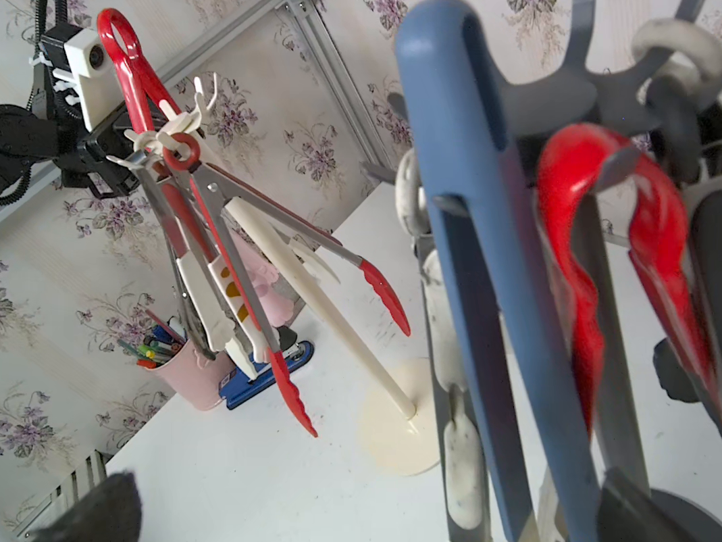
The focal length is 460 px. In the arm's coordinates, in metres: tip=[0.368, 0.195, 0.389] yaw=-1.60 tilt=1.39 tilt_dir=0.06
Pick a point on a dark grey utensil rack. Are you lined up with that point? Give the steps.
Dark grey utensil rack: at (583, 85)
Going straight down, the gripper lands: below the image
Gap right in the image ~ 0.077 m
Gap up in the image ~ 0.076 m
Image right, in the arm's axes = (cos(yaw), sin(yaw)) = (cos(-1.60), sin(-1.60)) = (-0.029, -1.000)
Image up, in the arm's axes = (-sin(yaw), cos(yaw)) = (1.000, -0.029)
Move = gap right * image right + gap up * image up = 0.077 * (-0.029, -1.000) + 0.076 * (1.000, -0.029) = (0.074, -0.079) m
Target = tip + move = (0.368, 0.195) + (0.074, -0.079) = (0.442, 0.116) m
Distance to move = sqrt(0.074**2 + (-0.079)**2) = 0.108 m
Lined up (within 0.02 m)? 0.108 >= 0.02, so no
